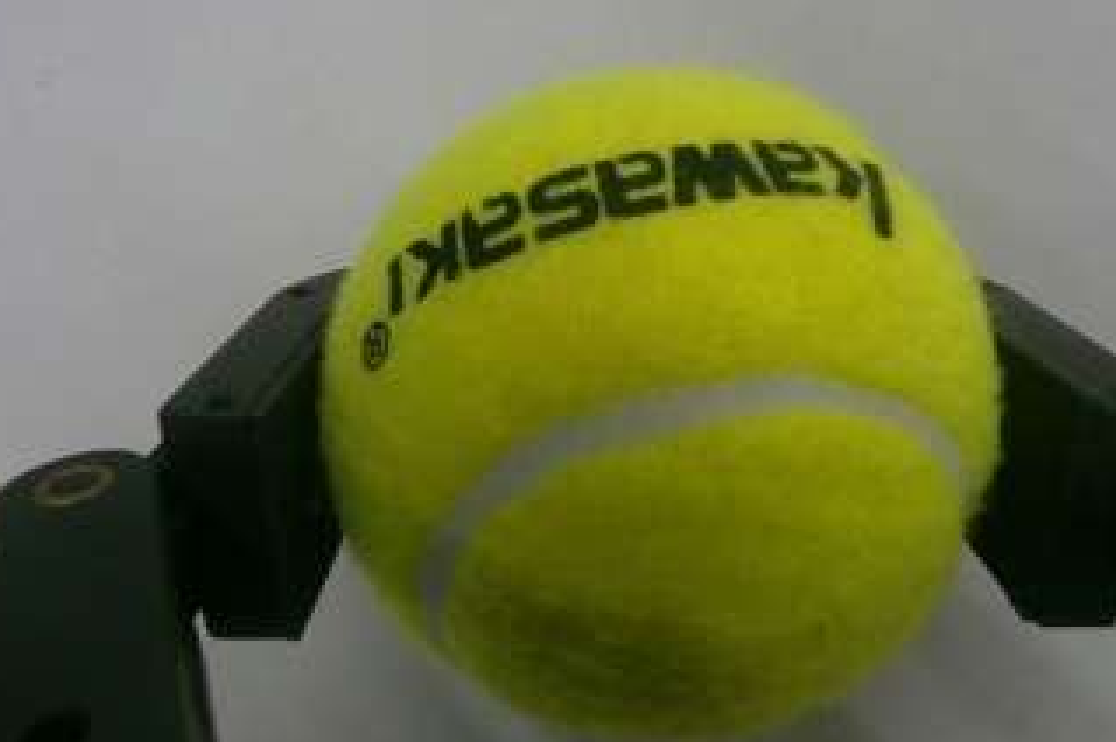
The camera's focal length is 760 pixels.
(1) Estimate how far from the lens the tennis ball at (x=659, y=372) is. Use inches. Tell me briefly.
Solution: 2.2 in or so.
(2) In the real world, how wide is the tennis ball at (x=659, y=372)? Use inches. Tell me briefly.
Solution: Something like 2.3 in.
